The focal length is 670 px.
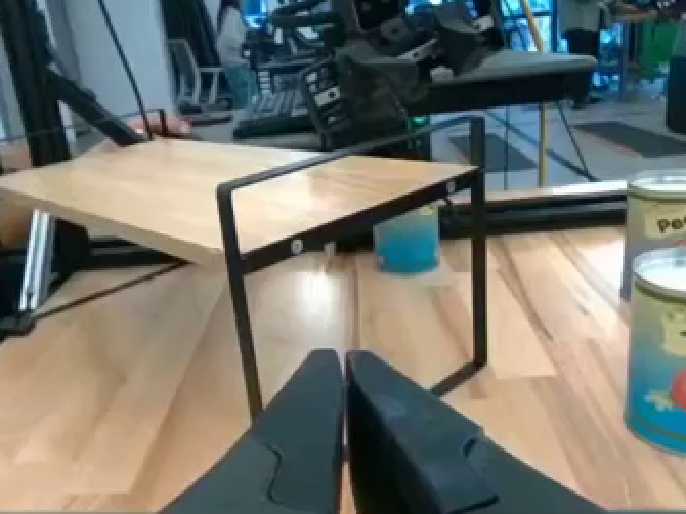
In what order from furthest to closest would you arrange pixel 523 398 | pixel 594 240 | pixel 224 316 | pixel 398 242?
pixel 594 240 → pixel 398 242 → pixel 224 316 → pixel 523 398

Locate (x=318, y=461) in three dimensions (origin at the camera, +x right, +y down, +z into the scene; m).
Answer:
(-0.003, 0.021, 0.068)

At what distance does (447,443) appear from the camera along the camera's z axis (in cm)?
7.3

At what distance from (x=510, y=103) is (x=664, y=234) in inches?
24.33

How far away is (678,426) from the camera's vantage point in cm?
37.9

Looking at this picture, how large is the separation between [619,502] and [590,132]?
5.536 metres

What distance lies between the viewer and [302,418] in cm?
7.8

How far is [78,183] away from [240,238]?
0.252 metres

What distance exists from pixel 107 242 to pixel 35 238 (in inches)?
4.13

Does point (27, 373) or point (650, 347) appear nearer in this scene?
point (650, 347)

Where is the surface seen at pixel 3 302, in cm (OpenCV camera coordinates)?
(-41.3, 5.5, 77.2)

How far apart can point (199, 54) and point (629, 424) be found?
5289 mm

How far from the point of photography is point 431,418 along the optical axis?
0.261ft

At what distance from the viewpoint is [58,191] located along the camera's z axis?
0.504 meters

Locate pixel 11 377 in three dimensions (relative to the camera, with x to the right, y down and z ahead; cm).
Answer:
(-27.5, 10.0, 52.6)

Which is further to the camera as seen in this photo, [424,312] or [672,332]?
[424,312]

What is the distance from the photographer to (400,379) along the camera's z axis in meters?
0.093

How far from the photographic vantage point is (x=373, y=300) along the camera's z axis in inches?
24.26

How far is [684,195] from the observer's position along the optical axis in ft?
1.715

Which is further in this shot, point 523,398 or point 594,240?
point 594,240

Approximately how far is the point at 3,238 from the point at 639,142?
196.78 inches

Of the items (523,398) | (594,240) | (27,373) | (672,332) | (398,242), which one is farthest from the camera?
(594,240)

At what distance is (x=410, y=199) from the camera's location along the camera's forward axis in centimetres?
39.5
